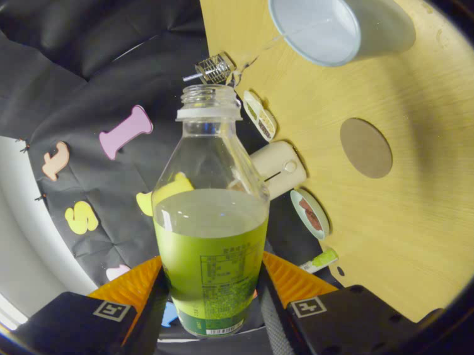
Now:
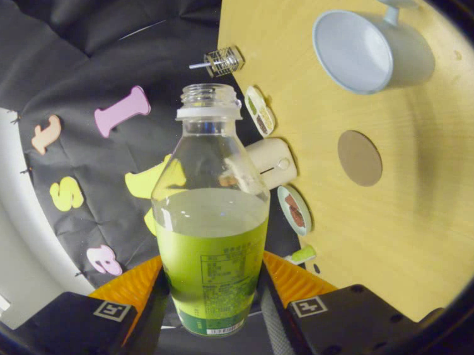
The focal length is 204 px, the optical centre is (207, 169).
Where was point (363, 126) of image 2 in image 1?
[362, 111]
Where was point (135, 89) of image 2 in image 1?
[136, 108]
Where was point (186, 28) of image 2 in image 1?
[176, 41]
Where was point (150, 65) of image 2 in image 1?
[147, 83]
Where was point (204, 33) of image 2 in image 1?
[195, 45]
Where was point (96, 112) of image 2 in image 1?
[101, 136]
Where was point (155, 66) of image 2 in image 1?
[152, 83]
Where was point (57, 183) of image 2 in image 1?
[71, 208]
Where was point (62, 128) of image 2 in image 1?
[70, 154]
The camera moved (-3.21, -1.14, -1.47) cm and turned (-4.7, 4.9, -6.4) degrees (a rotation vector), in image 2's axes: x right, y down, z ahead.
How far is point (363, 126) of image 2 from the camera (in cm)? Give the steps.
In image 1: (362, 111)
Lens distortion: too large to triangulate
Depth ~ 24.2 cm
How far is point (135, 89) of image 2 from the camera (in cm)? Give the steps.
In image 1: (136, 108)
Lens distortion: too large to triangulate
Depth ~ 76.9 cm
